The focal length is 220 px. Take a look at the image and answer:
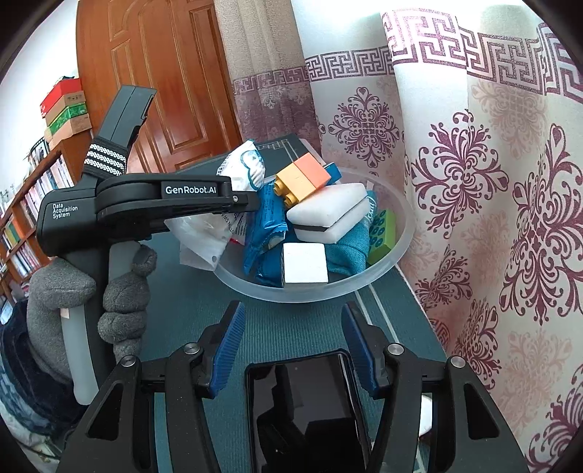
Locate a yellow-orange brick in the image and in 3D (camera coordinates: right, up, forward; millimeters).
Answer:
[300, 178], at (7, 59, 187)

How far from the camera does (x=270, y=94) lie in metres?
0.51

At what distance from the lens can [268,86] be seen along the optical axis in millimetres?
492

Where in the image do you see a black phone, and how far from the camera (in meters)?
(305, 400), 0.121 meters

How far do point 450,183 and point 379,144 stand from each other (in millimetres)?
231

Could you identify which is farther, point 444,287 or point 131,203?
point 444,287

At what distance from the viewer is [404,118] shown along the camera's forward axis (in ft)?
0.47

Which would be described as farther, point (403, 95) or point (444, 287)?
point (444, 287)

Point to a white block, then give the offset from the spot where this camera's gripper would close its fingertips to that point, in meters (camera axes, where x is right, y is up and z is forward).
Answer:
(328,211), offset (0.026, 0.063, 0.037)

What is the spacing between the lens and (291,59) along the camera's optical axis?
44.1cm

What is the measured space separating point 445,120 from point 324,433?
0.747 feet

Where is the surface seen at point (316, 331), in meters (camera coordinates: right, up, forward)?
(0.020, -0.068, 0.170)

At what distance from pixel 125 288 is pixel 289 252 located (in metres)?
0.12

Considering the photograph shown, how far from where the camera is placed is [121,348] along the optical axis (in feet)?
0.33

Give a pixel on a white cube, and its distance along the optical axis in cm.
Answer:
(304,264), 15.7 cm

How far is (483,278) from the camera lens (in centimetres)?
19.3

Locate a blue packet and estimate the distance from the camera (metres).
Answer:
(262, 233), 0.176 metres

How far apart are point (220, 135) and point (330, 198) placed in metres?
0.92

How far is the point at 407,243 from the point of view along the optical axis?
17.4 cm

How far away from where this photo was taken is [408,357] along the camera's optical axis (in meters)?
0.07

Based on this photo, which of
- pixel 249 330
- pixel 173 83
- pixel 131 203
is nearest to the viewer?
pixel 131 203

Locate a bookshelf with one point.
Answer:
[26, 211]

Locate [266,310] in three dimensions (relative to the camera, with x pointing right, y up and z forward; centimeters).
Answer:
(-2.3, -5.7, 19.4)
